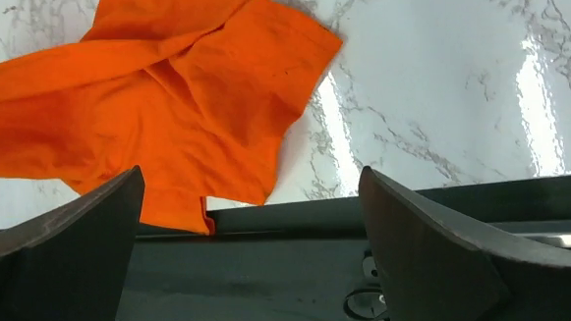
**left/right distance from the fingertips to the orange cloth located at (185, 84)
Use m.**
0.063 m left

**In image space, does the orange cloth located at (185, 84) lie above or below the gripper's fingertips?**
above

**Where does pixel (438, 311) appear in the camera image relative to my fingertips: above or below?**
below

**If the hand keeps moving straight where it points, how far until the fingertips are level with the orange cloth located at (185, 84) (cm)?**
18.4 cm

